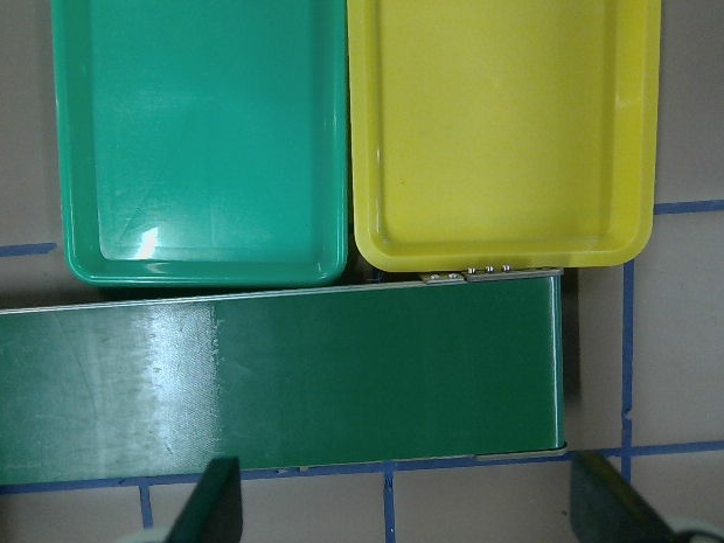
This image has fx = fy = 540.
Length of the straight line joining point 99,345 and point 111,461 in cm? Tell me briefly. Answer: I get 10.5 cm.
For this image, determine the depth of point 378,103. In cm, please. Tell me briefly. Answer: The camera is 48.8 cm from point 378,103.
Is point 649,353 nearer to the camera than point 99,345, or the other way round? Tell me briefly. Answer: Point 99,345 is the nearer one.
